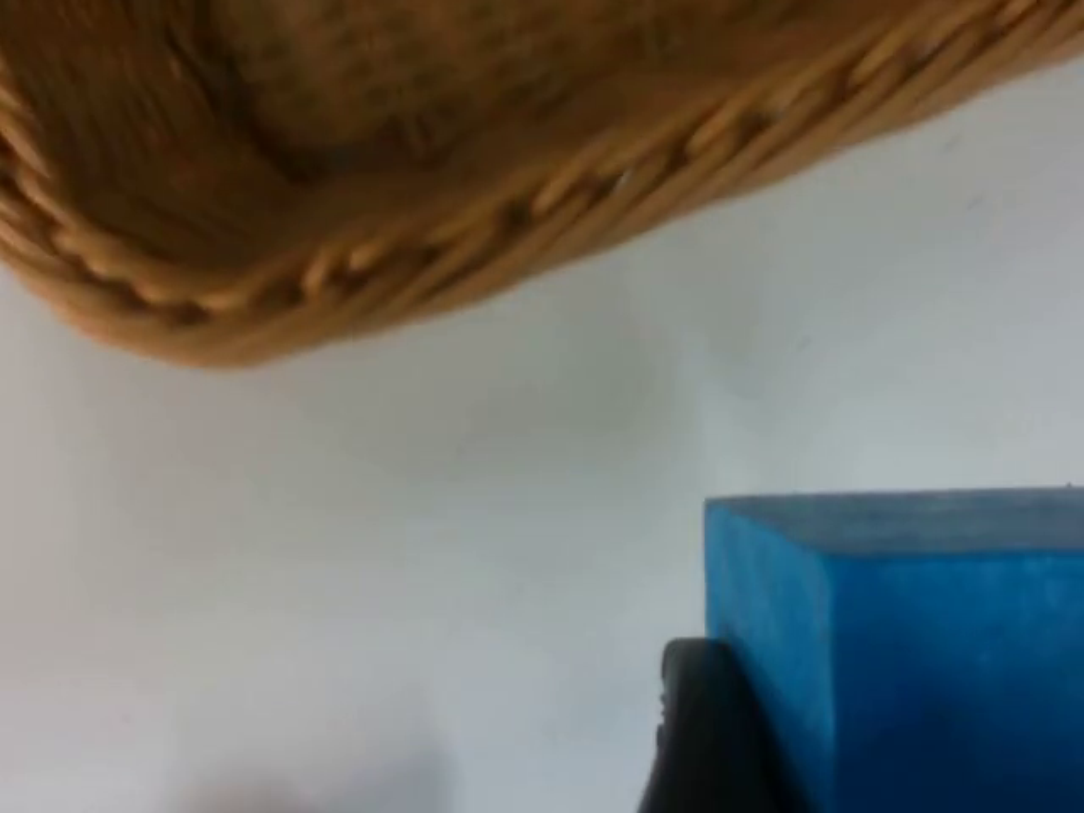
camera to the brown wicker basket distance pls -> 167 mm
